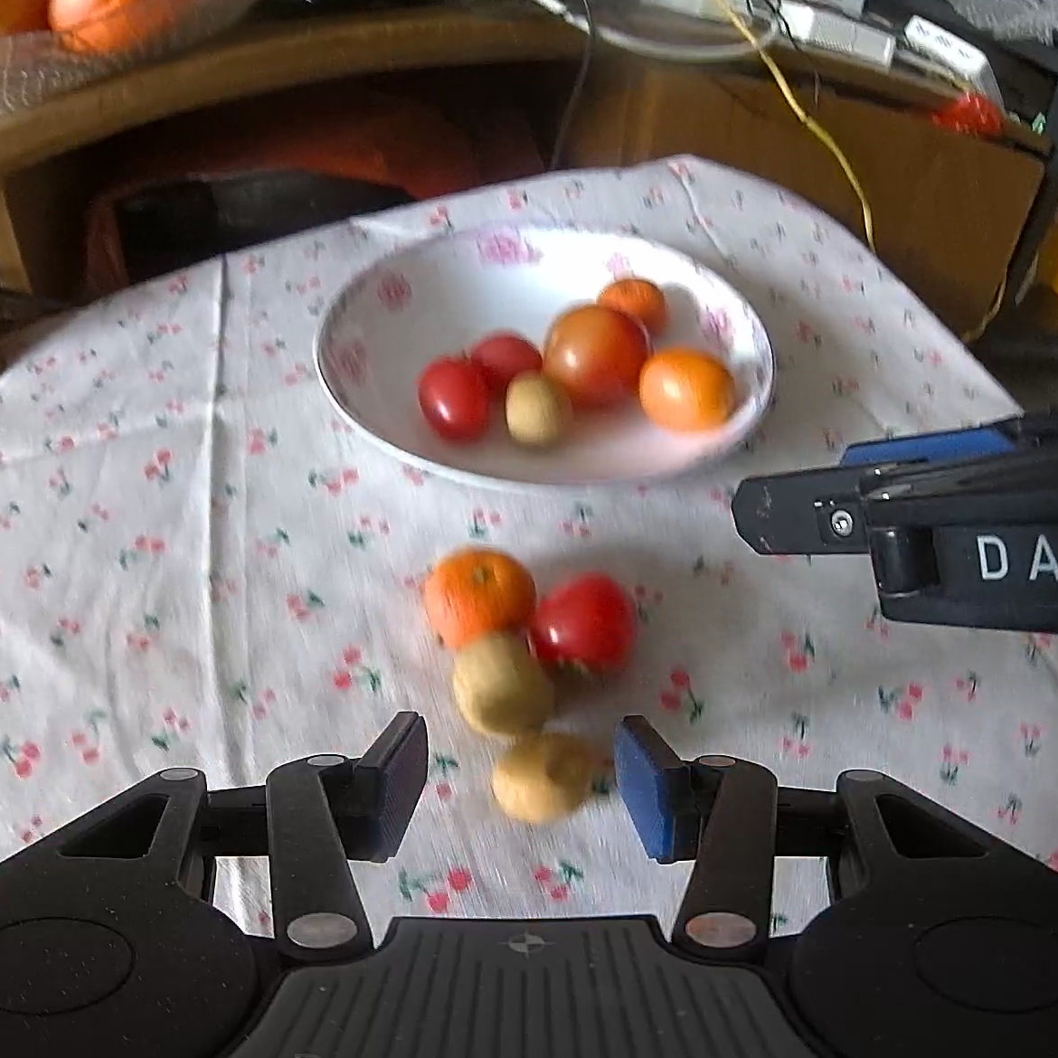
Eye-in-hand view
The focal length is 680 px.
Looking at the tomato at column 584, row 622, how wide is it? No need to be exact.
0.03 m.
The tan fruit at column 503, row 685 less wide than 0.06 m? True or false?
True.
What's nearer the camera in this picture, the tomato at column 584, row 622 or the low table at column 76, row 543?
The tomato.
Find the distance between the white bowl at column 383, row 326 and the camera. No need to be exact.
0.28 m.
